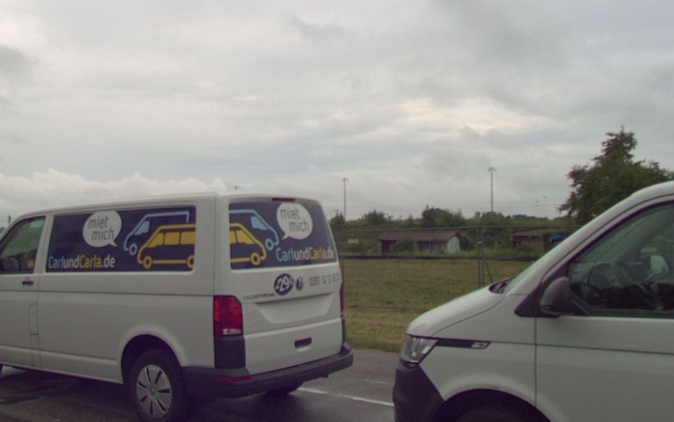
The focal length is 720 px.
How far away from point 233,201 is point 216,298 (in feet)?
2.60

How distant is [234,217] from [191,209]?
40 cm

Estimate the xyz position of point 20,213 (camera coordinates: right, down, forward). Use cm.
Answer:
(-332, 2, 717)

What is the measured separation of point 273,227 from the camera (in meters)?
5.99

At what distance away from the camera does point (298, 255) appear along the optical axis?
618cm

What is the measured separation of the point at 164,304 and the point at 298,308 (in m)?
1.15

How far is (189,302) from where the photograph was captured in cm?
561

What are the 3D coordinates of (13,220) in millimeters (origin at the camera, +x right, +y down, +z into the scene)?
(-3426, 87, 7221)

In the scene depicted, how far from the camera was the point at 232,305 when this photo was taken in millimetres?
5509

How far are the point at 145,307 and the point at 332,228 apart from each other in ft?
6.41

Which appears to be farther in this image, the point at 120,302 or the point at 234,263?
the point at 120,302

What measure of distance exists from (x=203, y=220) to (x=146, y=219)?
0.67 meters

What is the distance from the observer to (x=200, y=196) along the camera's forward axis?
575cm

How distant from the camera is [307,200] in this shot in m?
6.62

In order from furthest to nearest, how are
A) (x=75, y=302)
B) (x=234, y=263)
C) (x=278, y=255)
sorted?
1. (x=75, y=302)
2. (x=278, y=255)
3. (x=234, y=263)

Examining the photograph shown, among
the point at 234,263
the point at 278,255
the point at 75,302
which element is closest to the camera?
the point at 234,263

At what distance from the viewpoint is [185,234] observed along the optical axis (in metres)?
5.74

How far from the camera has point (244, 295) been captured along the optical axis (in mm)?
5608

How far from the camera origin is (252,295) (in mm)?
5611

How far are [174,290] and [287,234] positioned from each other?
107 centimetres

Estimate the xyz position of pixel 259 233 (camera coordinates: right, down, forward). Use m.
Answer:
(-0.64, 0.18, 5.81)

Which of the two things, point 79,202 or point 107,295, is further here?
point 79,202
